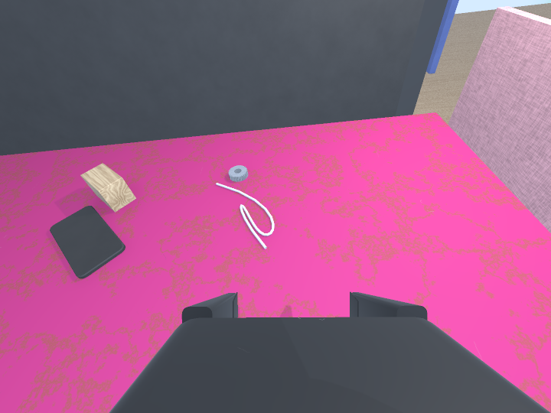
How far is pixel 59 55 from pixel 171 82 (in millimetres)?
300

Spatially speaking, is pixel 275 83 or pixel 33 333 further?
pixel 275 83

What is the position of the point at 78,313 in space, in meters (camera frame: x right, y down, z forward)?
(-0.275, 0.150, 0.366)

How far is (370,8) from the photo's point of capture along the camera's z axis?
0.678 metres

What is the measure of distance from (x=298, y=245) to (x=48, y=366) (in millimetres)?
353

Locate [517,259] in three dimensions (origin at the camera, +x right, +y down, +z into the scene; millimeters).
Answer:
(334, 73, 361)

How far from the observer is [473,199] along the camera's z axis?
1.451 ft

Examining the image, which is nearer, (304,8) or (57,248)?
(57,248)

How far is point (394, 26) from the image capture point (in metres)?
0.707

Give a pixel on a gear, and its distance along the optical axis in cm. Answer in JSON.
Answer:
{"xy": [238, 173], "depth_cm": 52.6}

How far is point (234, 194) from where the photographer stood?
1.654 feet

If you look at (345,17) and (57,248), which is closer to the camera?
(57,248)

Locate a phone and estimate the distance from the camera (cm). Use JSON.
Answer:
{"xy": [86, 241], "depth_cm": 44.6}

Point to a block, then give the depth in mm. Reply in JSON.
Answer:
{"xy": [109, 186], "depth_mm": 471}

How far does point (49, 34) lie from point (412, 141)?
3.152 ft

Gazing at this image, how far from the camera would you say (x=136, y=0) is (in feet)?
2.135

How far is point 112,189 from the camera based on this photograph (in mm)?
478

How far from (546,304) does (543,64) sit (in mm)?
378

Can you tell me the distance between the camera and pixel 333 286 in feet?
1.179

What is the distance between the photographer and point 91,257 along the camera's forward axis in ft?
1.383
